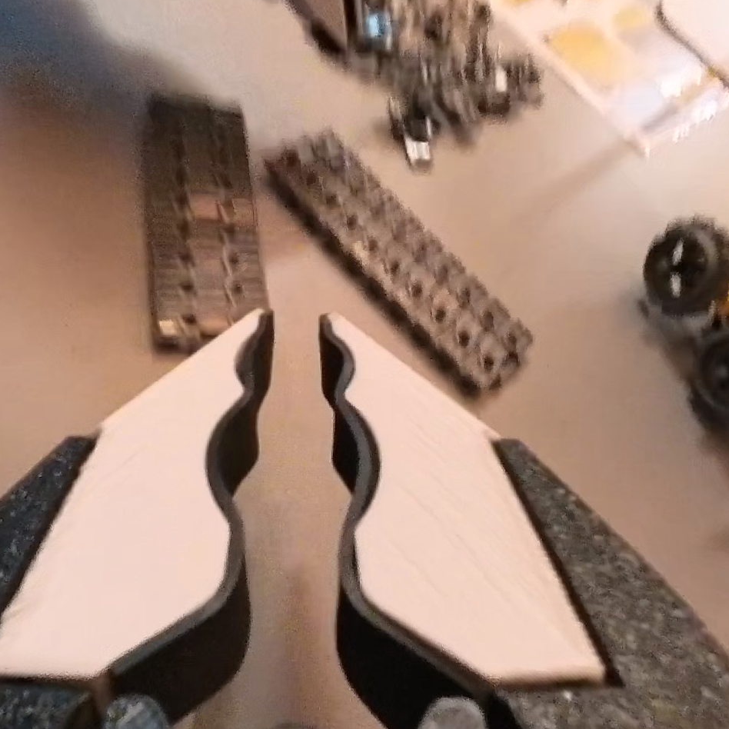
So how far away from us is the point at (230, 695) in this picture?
15.2 cm

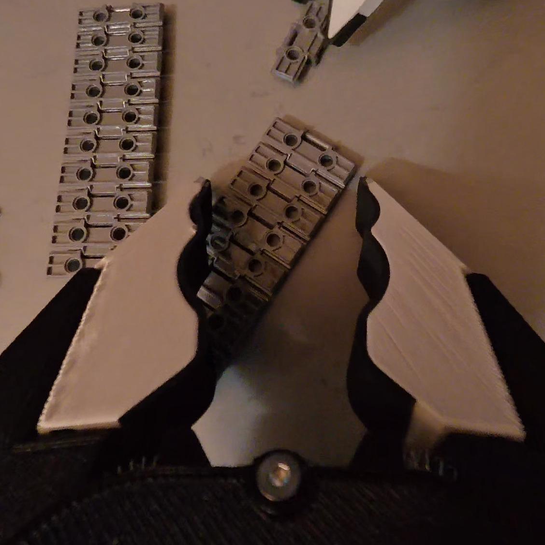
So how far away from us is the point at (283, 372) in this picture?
14.4 cm

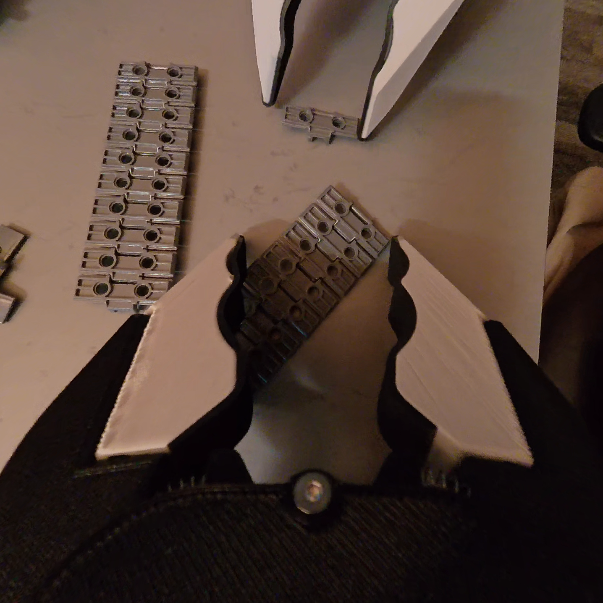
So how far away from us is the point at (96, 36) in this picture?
17.3 cm

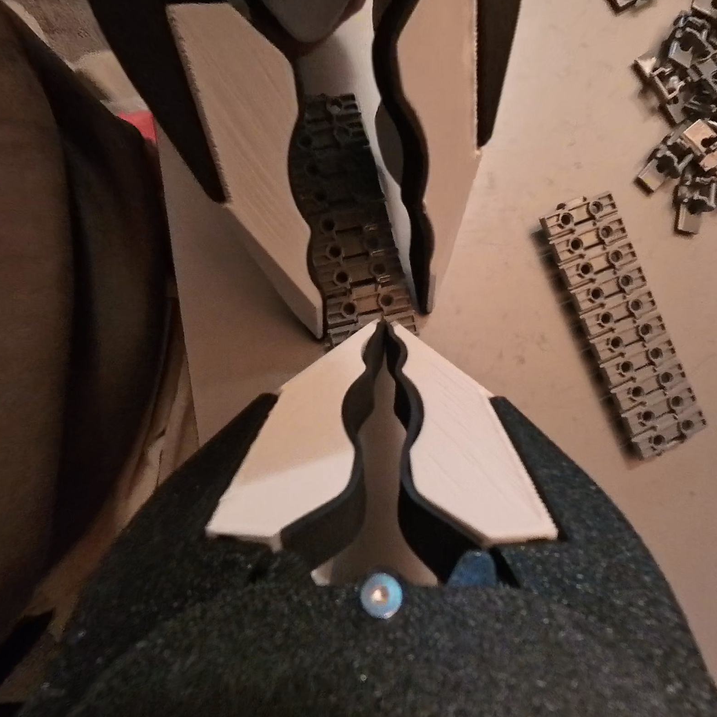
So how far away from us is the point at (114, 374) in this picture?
18.8 cm

